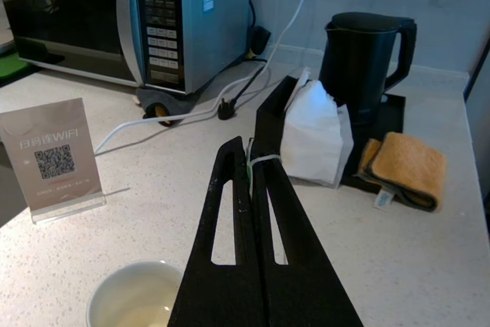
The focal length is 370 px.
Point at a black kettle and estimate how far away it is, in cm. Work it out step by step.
Location: (355, 79)
Edge pixels: (358, 124), (373, 13)
Size in pixels = √((373 - 358)² + (124 - 13)²) = 112 px
Actual size ≈ 19.8 cm
Depth = focal length · actual size / size in pixels = 370 · 19.8 / 112 = 65.4 cm
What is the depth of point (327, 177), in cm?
54.9
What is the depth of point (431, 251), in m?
0.462
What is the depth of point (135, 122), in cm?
63.2
